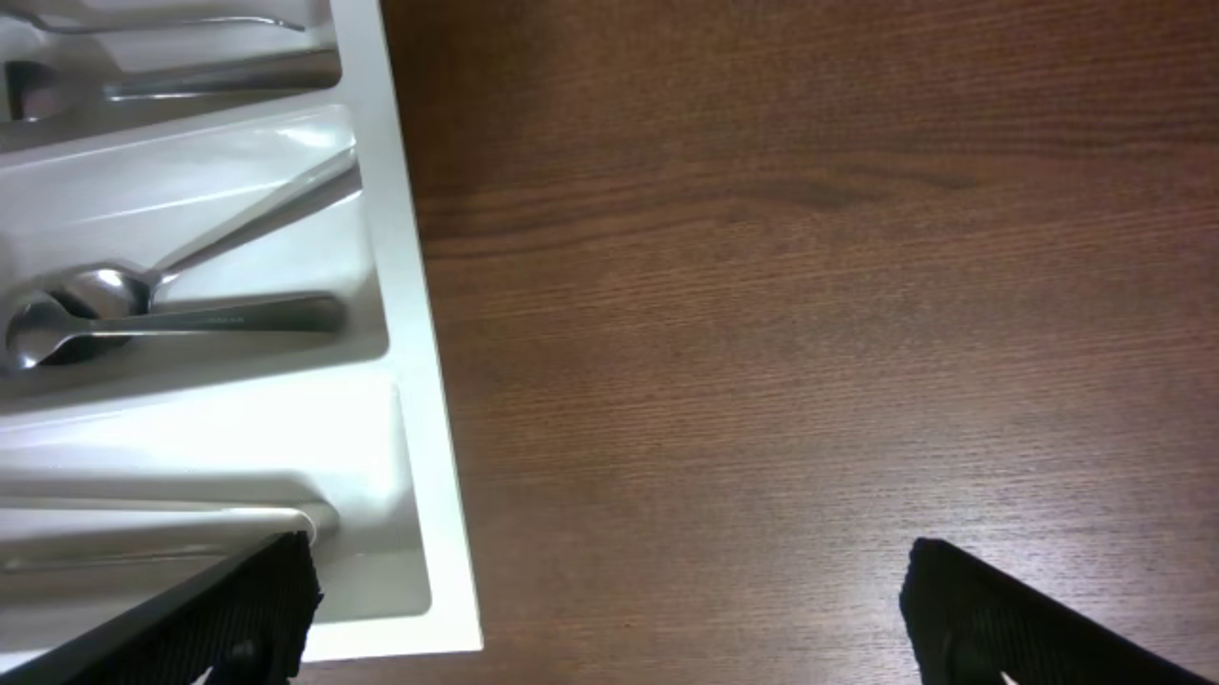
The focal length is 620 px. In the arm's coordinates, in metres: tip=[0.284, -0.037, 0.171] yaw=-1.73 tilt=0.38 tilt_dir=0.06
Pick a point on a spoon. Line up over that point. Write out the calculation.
Spoon: at (44, 324)
Spot straight below the gripper: (640, 394)
Offset right in the picture ≈ -0.288 m
Offset up in the picture ≈ 0.029 m
Picture right, in the arm's axes = (cos(yaw), sin(yaw)) = (cos(-1.73), sin(-1.73)) = (-0.159, -0.987)
Picture up, in the arm's axes = (-sin(yaw), cos(yaw)) = (0.987, -0.159)
Move = offset right × picture right + offset up × picture up = -0.288 × (-0.159, -0.987) + 0.029 × (0.987, -0.159) = (0.074, 0.280) m
Goal = tip + move = (0.284, -0.037) + (0.074, 0.280) = (0.358, 0.243) m
Length of the move = √(0.074² + 0.280²) = 0.290 m
Already lined up (within 0.02 m)? 0.290 ≥ 0.02, so no
